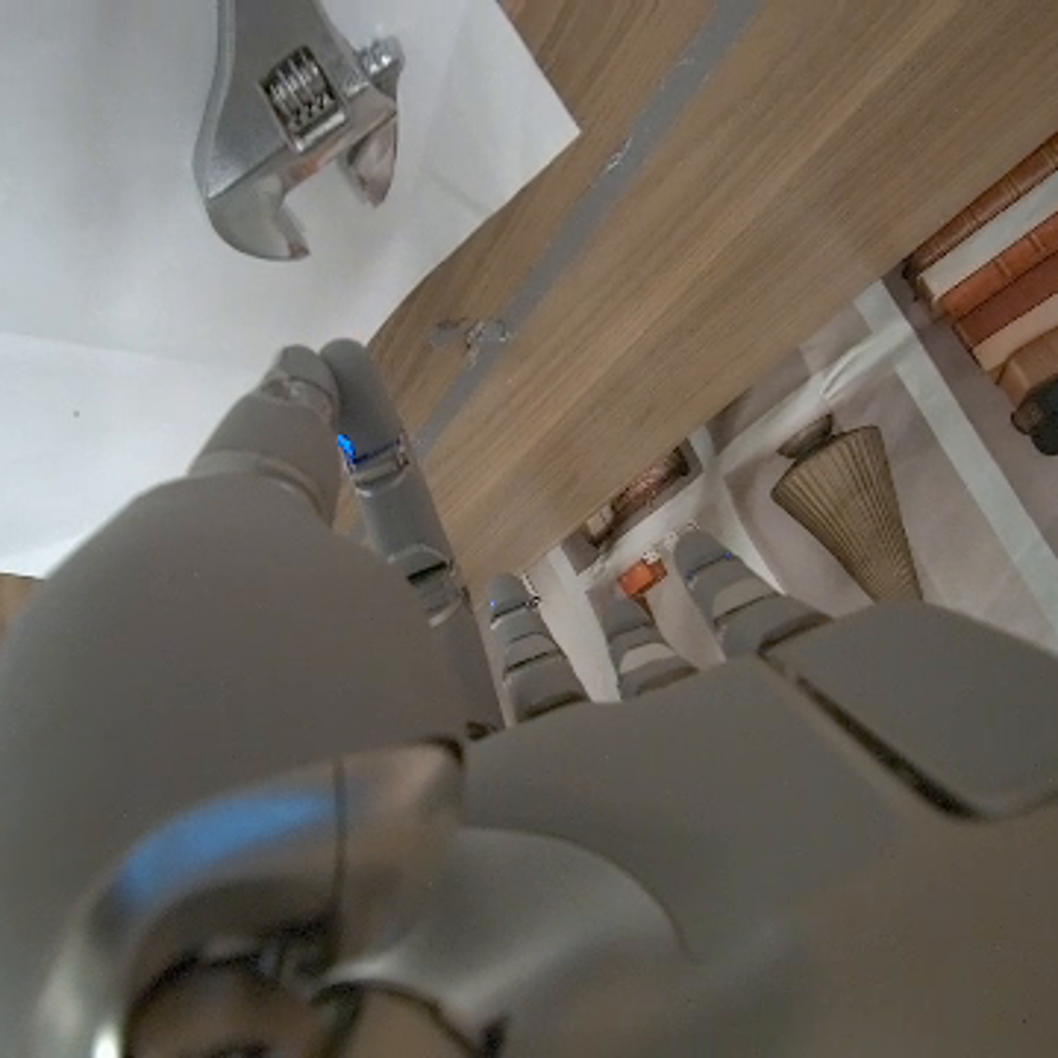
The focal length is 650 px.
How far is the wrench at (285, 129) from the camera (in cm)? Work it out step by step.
True size ~ 5.0 cm
Endpoints: (202, 124), (396, 137)
Apparent size = sqrt((396 - 202)**2 + (137 - 124)**2) = 194 px
Depth = focal length * true size / apparent size = 650 * 5.0 / 194 = 16.8 cm
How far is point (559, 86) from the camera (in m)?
0.202
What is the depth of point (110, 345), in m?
0.220
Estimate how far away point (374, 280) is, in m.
0.235
